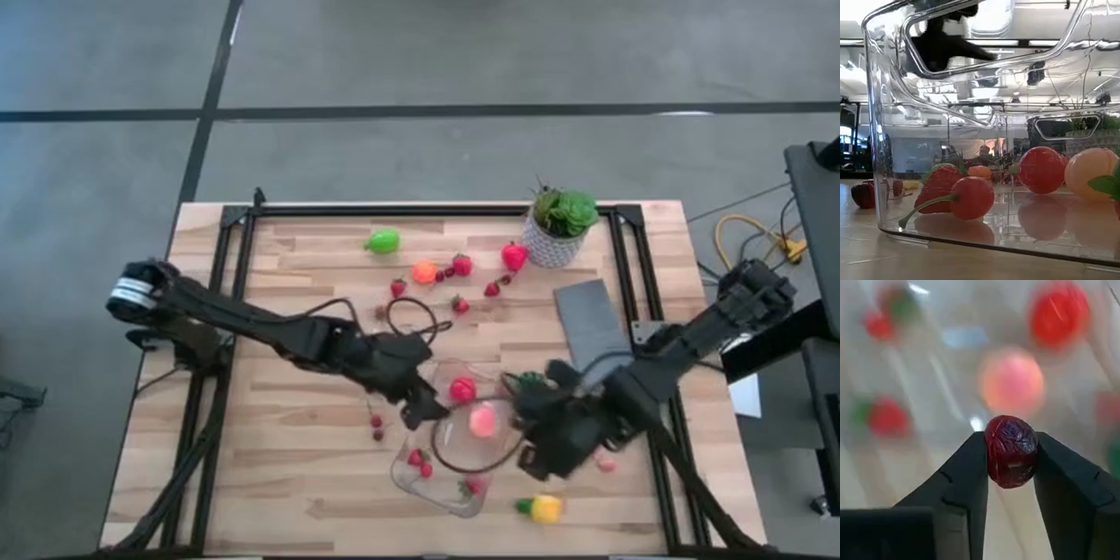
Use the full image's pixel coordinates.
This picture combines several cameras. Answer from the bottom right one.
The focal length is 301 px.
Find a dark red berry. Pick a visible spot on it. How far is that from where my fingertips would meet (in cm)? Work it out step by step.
Where the fingertips would meet: at (1017, 444), depth ~ 10.9 cm
Dark red berry: at (1011, 450), depth ~ 9.1 cm
Forward = object depth - fingertip depth = 9.1 - 10.9 = -1.8 cm
Right of the fingertips ~ -0.4 cm
Down from the fingertips ~ -0.1 cm
Distance = sqrt(forward**2 + right**2 + down**2) = sqrt((-1.8)**2 + (-0.4)**2 + (-0.1)**2) = 1.8 cm
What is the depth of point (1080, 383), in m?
0.28
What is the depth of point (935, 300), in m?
0.30
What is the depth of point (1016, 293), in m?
0.30
